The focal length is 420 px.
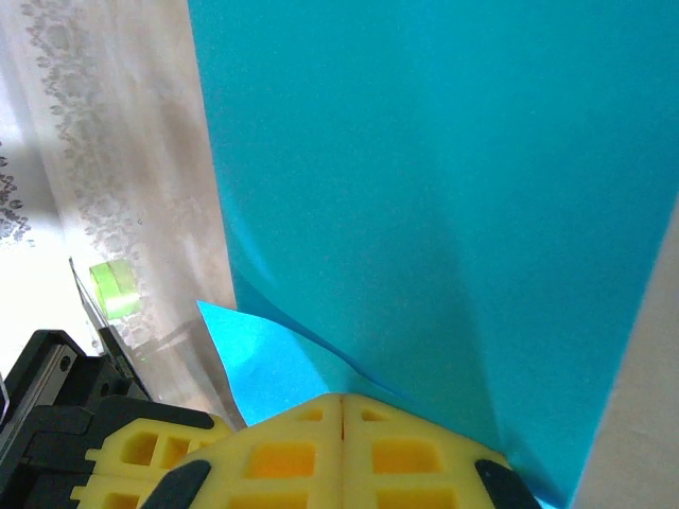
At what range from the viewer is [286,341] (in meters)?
0.105

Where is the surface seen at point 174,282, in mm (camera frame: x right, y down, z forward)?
(-76, 11, 191)

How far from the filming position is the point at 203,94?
0.368ft

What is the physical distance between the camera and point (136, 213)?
0.209 metres

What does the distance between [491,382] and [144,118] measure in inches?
6.02

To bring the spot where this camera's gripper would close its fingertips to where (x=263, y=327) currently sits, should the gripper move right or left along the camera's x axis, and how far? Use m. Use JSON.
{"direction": "left", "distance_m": 0.021}

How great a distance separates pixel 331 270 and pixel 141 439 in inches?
4.19

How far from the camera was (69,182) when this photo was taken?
0.391 m

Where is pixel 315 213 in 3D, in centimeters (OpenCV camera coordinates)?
(-0.5, -0.9, 8.6)

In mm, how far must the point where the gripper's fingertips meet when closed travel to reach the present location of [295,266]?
36

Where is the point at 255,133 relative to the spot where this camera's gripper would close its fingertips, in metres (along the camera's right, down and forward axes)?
(-0.020, -0.064, 0.003)

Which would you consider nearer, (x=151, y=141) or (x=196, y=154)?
(x=196, y=154)

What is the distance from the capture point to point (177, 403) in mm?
271

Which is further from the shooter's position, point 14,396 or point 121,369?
point 121,369

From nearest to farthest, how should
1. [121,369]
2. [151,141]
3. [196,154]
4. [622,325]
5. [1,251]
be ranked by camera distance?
[622,325] → [196,154] → [151,141] → [121,369] → [1,251]

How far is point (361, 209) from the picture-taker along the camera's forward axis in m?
0.075

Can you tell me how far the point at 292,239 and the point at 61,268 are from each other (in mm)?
672

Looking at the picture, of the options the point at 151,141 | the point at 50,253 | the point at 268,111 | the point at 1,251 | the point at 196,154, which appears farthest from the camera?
the point at 50,253

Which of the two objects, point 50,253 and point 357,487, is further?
point 50,253

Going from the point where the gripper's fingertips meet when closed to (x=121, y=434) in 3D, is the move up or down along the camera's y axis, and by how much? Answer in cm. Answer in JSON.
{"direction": "down", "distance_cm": 2.4}

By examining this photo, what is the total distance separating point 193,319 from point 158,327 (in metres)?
0.081

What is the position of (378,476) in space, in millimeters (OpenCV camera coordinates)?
(6, 32, 60)

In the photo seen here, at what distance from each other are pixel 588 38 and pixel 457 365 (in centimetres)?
4.7

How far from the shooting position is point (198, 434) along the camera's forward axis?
0.487 ft

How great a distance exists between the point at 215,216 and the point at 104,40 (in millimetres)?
104

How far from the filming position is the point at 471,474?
60 millimetres

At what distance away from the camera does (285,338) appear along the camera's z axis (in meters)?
0.106
